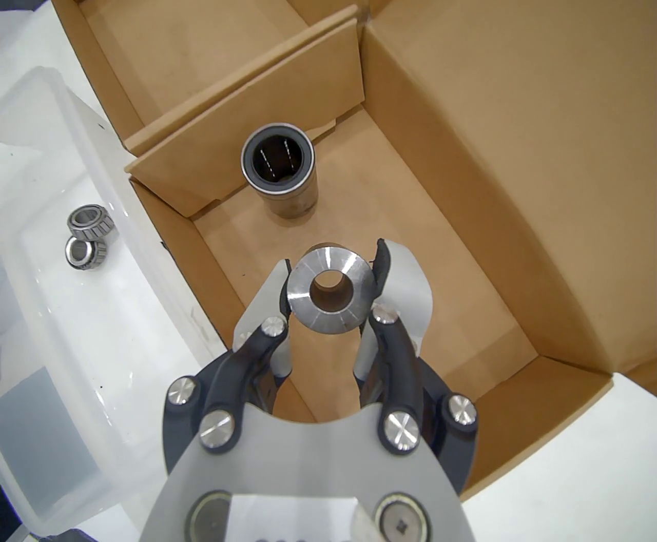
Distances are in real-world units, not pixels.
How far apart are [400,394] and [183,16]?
0.40 m

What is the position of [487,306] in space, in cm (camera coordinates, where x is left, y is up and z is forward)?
(-14.6, -4.0, 21.0)

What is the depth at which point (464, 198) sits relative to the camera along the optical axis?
0.18m

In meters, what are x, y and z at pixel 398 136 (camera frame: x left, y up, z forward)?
(-0.064, 0.106, 0.205)

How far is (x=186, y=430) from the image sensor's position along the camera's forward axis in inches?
2.45

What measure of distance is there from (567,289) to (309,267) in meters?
0.16

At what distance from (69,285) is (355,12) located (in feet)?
1.19

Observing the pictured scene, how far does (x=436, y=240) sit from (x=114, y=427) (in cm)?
36.2

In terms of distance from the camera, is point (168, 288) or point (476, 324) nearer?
point (168, 288)

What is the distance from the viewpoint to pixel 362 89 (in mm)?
210

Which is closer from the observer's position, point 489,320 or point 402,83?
point 402,83

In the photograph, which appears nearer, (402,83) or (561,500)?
(402,83)

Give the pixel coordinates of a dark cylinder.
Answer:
(279, 169)

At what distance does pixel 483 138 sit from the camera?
0.15m

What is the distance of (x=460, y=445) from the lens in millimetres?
59

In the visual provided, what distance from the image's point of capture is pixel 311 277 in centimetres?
11.0

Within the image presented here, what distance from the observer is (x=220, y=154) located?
0.20 metres

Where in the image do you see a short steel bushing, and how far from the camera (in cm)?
(306, 289), 10.8 cm

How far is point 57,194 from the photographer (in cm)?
24.8
